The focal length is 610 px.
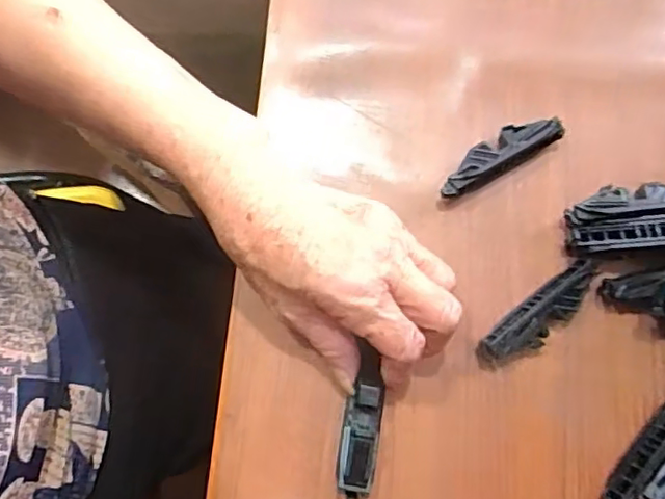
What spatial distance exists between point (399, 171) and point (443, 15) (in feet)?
0.359

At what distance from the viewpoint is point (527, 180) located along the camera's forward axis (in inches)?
14.19

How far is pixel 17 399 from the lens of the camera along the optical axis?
299 millimetres

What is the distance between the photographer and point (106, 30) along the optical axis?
297mm

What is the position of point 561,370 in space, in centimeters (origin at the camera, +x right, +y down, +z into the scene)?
(12.4, 6.5, 33.9)

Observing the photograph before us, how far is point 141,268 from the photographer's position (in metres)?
0.433

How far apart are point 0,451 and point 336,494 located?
164 mm

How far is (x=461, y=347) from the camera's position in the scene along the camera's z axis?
0.339 meters

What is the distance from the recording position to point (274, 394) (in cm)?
32.9

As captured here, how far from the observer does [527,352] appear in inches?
13.40

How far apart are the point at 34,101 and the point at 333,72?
6.67 inches

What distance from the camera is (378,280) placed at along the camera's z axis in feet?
0.926

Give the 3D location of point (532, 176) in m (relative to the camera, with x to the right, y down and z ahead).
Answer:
(0.118, -0.043, 0.362)

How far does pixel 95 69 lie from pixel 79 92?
0.051 feet

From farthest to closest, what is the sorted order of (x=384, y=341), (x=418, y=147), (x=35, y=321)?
(x=418, y=147) > (x=35, y=321) > (x=384, y=341)

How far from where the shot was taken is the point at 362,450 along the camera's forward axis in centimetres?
31.4

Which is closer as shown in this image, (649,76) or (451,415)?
(451,415)

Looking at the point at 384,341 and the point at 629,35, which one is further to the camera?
the point at 629,35

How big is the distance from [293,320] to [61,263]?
0.651 feet

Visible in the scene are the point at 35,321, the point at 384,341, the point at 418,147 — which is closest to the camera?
the point at 384,341

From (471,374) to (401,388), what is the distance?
0.127ft

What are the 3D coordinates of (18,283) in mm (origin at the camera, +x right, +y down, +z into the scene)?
(-170, 18, 328)
